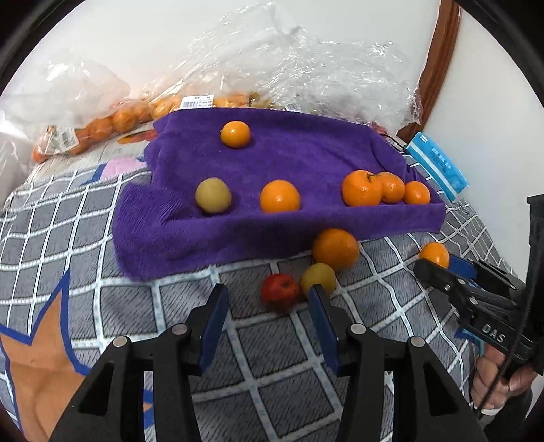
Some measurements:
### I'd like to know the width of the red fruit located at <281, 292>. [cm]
That'd be about 2.4 centimetres.

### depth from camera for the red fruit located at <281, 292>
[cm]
Somewhere near 11.4 centimetres.

